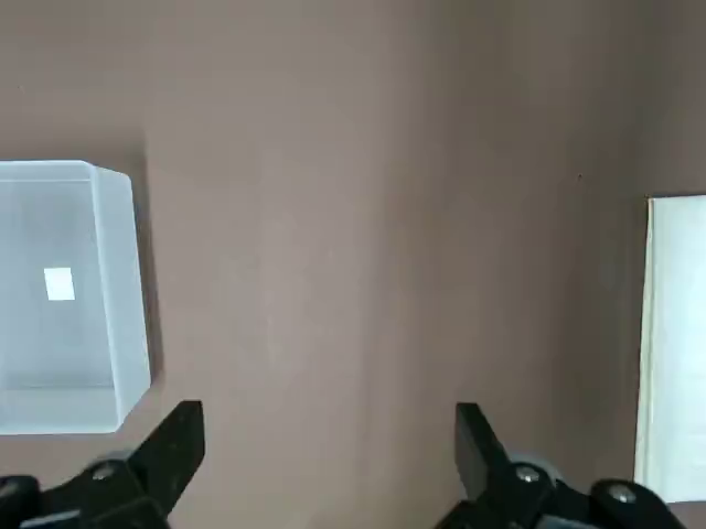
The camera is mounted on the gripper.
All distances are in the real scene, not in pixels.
Input: How much is the distance from point (253, 317) to point (268, 125)?
Output: 258 mm
Input: How much distance separates the camera from point (217, 234)?
Output: 573 mm
Input: What's the spatial distance between point (125, 75) and point (137, 189)?
Output: 143 mm
Input: how far point (217, 234) from point (70, 338)
Output: 256 mm
Input: i need the depth for point (268, 125)
Output: 552 mm
Input: At what distance from the camera does point (70, 338) appear?
Output: 587 mm
Input: For this image, determine the depth of point (137, 189).
Output: 562 mm
